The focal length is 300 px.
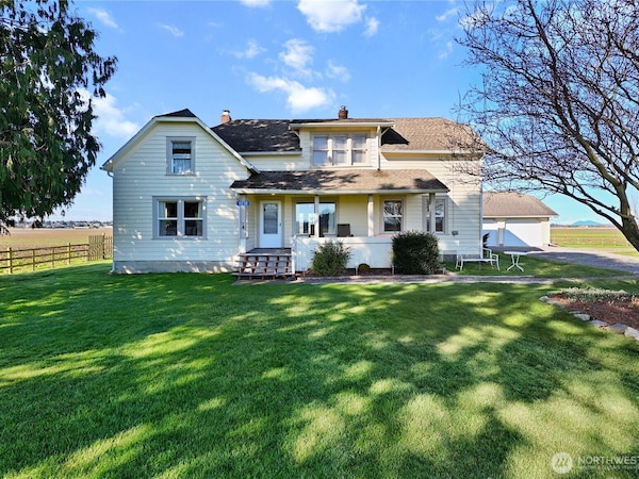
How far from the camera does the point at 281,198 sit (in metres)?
14.4

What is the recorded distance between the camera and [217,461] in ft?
7.97

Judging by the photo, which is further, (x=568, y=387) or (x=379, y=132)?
(x=379, y=132)

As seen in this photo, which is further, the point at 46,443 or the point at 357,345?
the point at 357,345

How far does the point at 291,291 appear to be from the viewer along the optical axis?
29.5 feet

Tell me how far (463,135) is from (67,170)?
15033 millimetres

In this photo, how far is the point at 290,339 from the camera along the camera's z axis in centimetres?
518

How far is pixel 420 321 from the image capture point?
20.1 feet

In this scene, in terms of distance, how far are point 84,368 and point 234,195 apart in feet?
32.6

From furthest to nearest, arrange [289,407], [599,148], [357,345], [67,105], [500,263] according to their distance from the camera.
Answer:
[500,263] → [67,105] → [599,148] → [357,345] → [289,407]

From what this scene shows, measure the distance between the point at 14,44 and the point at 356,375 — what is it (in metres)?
14.8

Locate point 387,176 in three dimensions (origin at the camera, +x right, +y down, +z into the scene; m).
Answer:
(3.15, -2.97, 14.17)

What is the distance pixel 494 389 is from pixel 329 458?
2.30 meters

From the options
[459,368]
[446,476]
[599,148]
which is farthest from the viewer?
[599,148]

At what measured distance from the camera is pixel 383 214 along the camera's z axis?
586 inches

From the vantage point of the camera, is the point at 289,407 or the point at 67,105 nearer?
the point at 289,407

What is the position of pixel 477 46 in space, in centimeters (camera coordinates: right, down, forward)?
(333, -408, 642)

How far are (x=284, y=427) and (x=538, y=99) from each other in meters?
7.49

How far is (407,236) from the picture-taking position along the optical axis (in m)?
11.9

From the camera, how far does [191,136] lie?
13.1 meters

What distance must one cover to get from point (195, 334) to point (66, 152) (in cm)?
1133

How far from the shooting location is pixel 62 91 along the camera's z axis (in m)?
10.8

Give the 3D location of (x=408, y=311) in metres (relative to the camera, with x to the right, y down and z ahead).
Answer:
(2.00, 1.62, 6.83)
